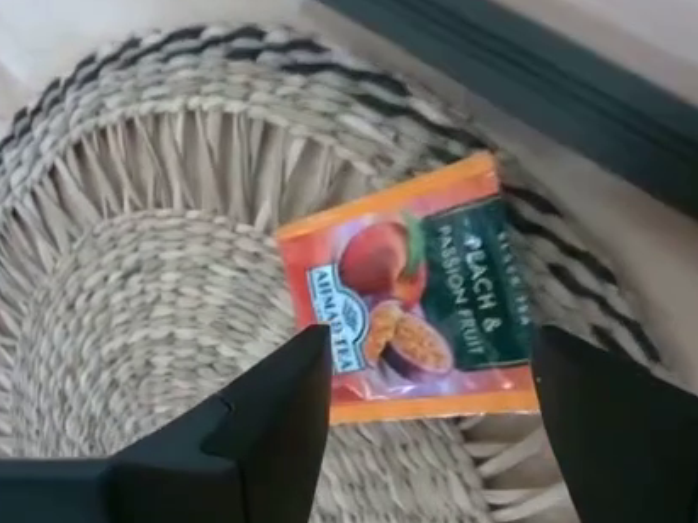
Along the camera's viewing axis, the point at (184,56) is 0.192 metres out.
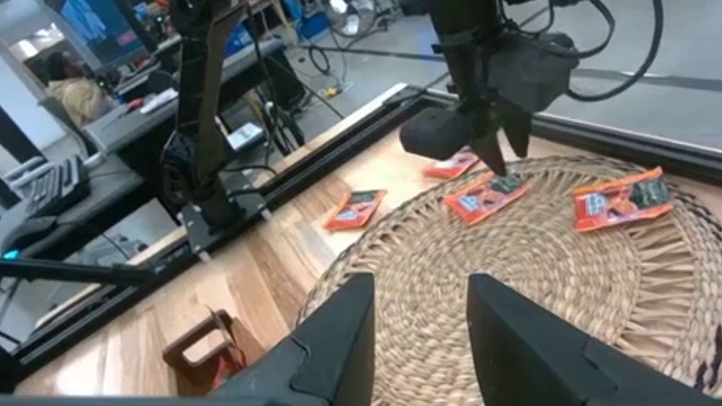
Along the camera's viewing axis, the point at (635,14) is 3.060 metres out.
